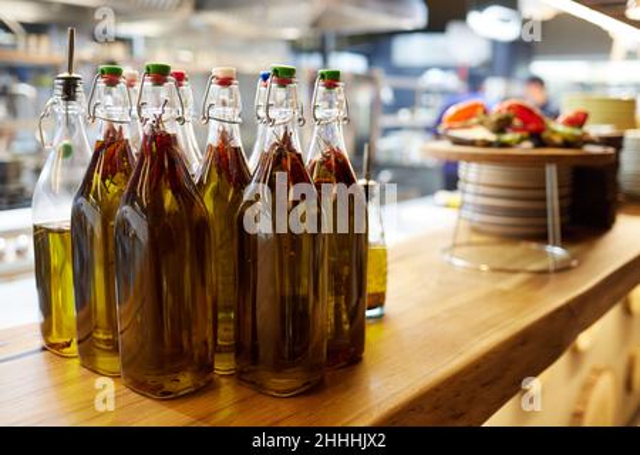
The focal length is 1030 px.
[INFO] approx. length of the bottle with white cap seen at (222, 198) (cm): 31.9
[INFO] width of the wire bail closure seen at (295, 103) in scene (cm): 4.4
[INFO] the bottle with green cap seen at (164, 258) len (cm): 32.3
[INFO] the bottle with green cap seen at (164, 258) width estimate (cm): 9.4
